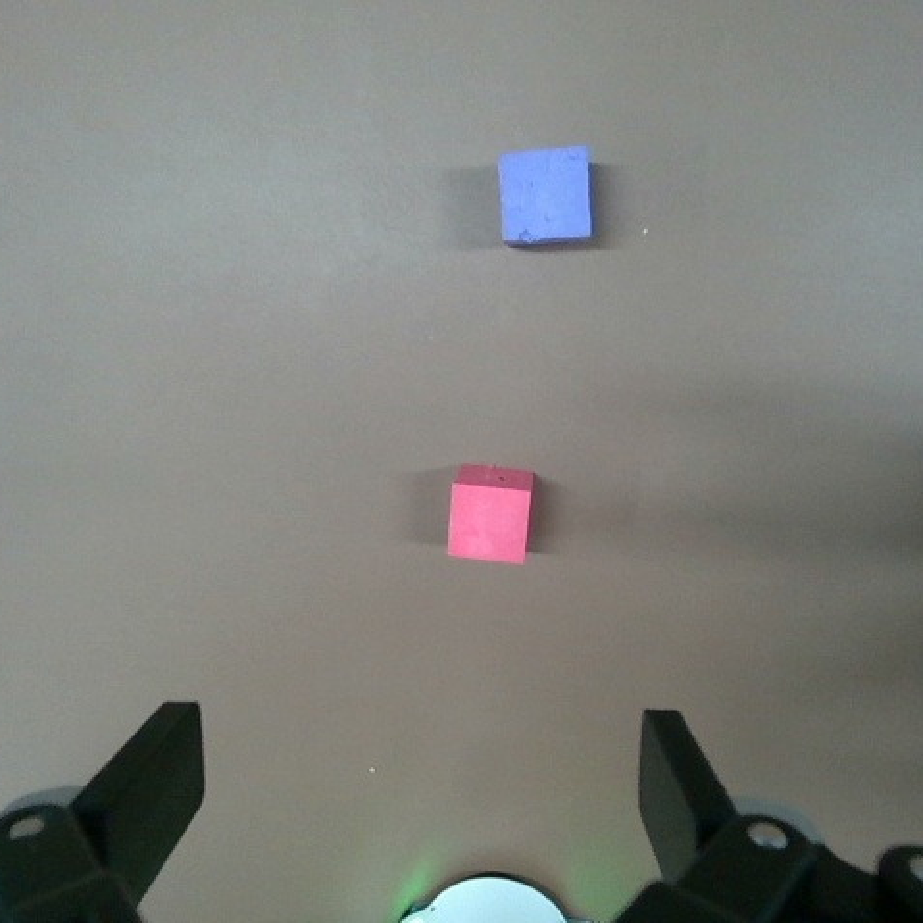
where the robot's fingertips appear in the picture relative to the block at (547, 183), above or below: Below
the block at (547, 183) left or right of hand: Right
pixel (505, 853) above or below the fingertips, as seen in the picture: Below
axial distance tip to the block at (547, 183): 14.2 inches
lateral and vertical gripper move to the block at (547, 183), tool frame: Right 2.4 inches, then up 8.9 inches
